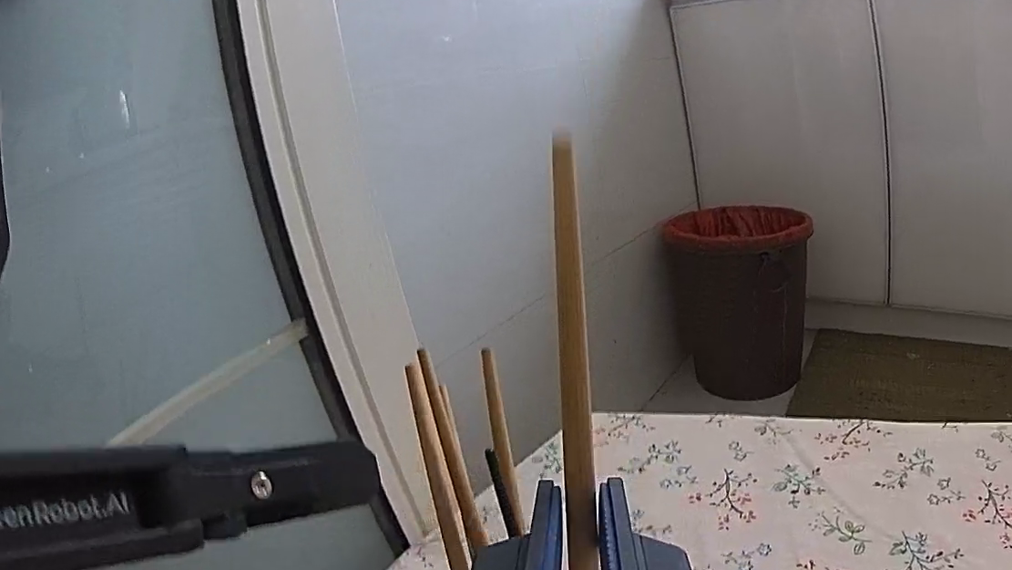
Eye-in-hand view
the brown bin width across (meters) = 0.226
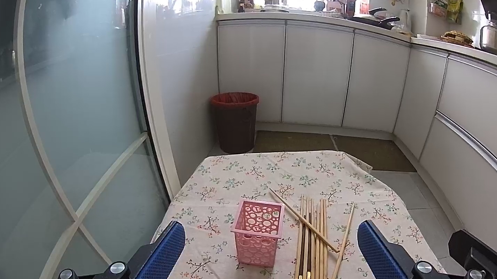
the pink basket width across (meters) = 0.076
